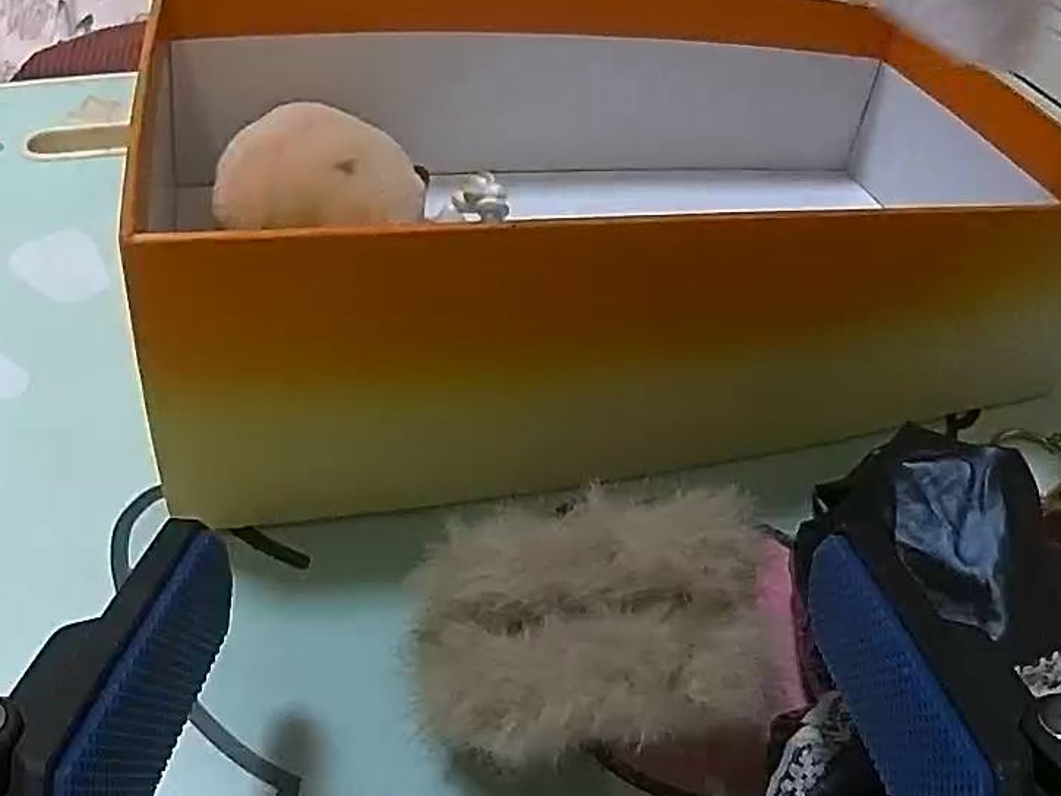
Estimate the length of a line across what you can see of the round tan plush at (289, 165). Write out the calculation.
True span ≈ 4.8 cm
Edge pixels: (215, 166), (412, 164)
Apparent span = sqrt((412 - 215)^2 + (166 - 164)^2) = 197 px
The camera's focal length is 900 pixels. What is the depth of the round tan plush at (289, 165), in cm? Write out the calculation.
Depth = focal length * true span / apparent span = 900 * 4.8 / 197 = 21.9 cm
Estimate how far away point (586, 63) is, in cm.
25.0
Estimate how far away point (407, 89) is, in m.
0.248
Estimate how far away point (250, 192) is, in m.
0.203
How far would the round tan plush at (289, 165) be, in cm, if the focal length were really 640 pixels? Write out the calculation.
Depth = focal length * true span / apparent span = 640 * 4.8 / 197 = 15.6 cm
